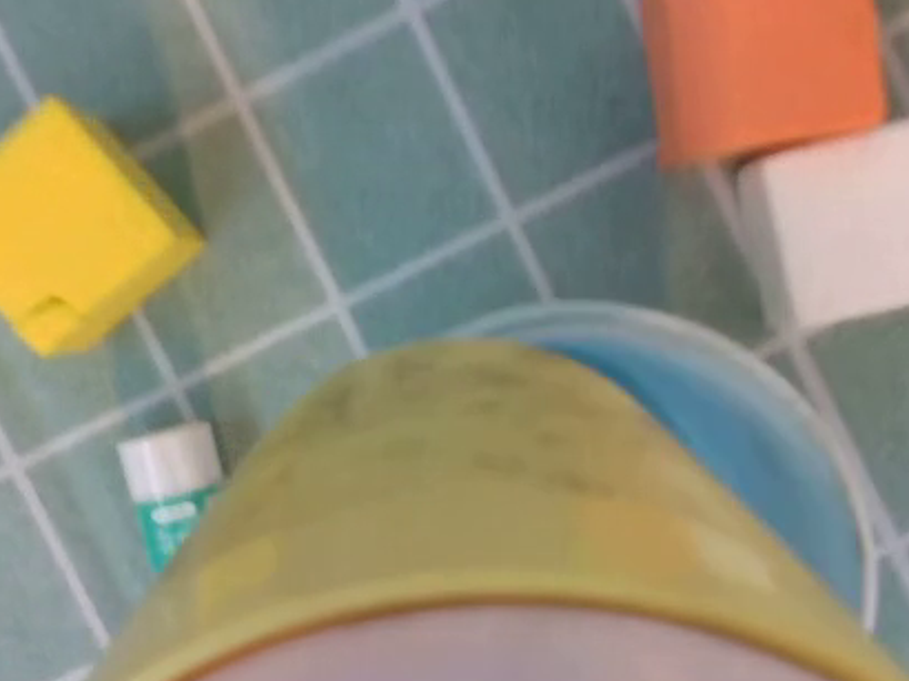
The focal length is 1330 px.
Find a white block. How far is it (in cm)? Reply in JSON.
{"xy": [863, 216], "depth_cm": 23.6}
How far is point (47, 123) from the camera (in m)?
0.246
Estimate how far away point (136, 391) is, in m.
0.278
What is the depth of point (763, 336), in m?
0.265
